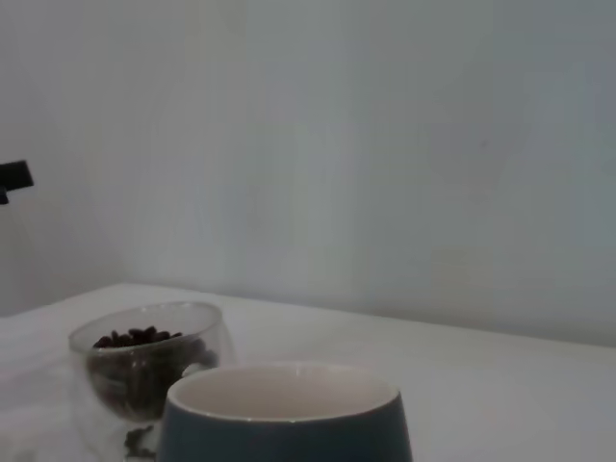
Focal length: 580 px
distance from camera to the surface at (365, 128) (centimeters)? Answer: Somewhere near 54.0 cm.
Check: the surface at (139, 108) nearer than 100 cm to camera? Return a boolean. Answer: true
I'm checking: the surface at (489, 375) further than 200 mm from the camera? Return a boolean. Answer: true
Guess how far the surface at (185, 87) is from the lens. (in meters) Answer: Its depth is about 0.634 m.
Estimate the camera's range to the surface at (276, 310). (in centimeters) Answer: 61.9 cm from the camera.
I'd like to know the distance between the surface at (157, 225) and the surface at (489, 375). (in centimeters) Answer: About 43.0 cm, straight-line.
